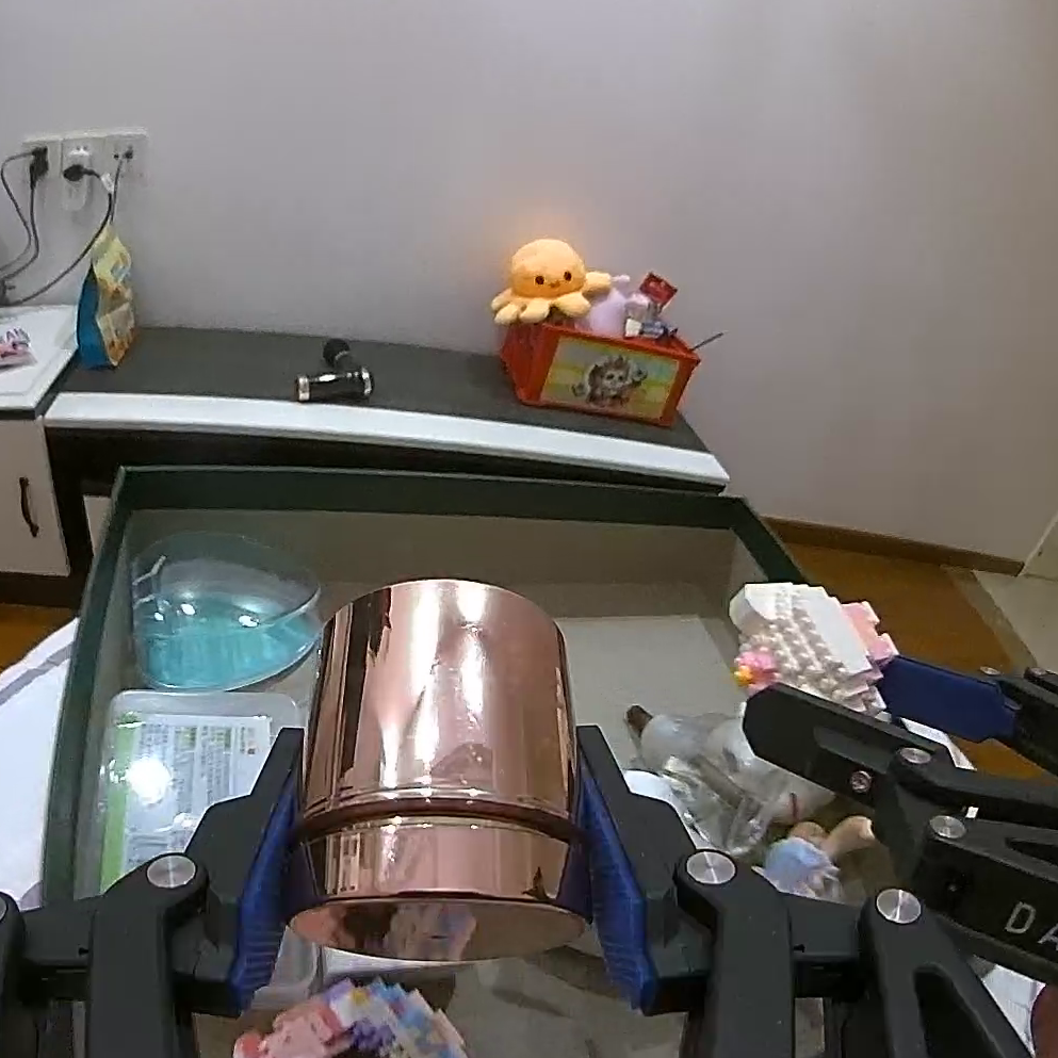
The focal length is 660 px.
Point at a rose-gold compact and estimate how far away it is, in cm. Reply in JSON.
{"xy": [434, 818], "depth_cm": 8.0}
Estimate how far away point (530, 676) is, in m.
0.10
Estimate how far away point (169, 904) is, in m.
0.07
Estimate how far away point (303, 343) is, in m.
1.17
